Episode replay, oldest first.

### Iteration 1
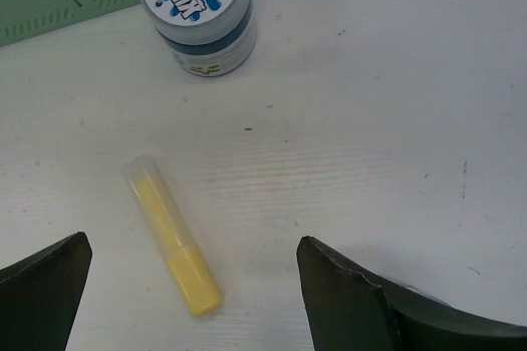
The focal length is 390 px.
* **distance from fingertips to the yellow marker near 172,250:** 0.12 meters.

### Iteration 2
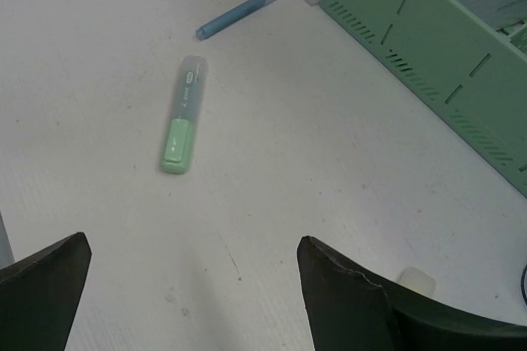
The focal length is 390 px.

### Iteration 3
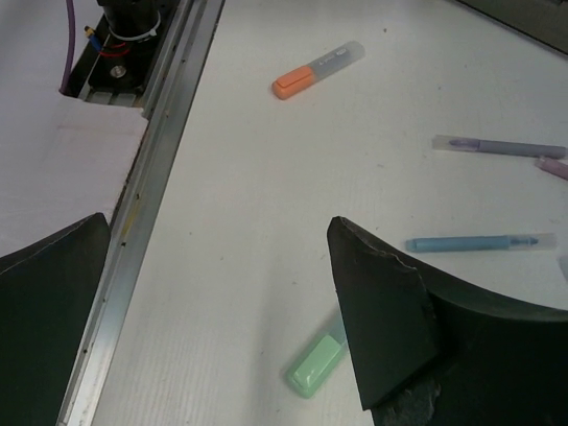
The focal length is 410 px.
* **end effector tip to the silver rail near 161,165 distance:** 0.29 meters.

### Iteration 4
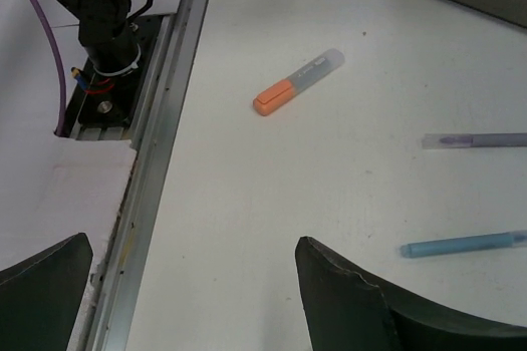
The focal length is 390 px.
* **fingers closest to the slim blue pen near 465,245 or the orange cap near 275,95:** The slim blue pen.
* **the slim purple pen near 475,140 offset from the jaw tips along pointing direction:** 0.19 meters.

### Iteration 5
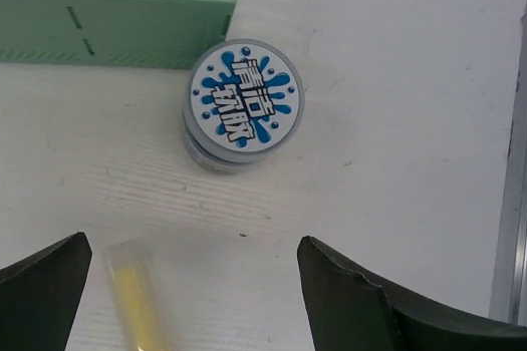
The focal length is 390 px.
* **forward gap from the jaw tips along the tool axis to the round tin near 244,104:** 0.08 meters.

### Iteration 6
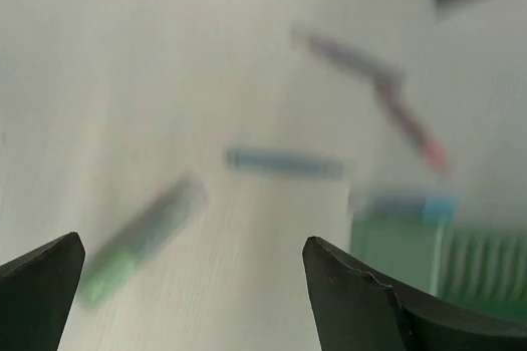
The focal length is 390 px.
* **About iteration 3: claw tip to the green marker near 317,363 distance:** 0.20 meters.
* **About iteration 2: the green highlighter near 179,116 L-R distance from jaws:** 0.02 meters to the left.
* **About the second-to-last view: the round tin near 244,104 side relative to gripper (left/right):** Right.
